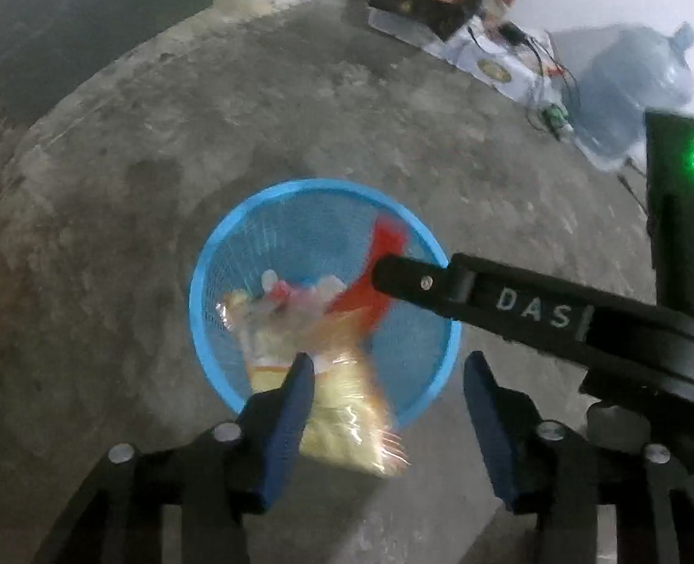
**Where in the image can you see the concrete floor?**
(146, 139)

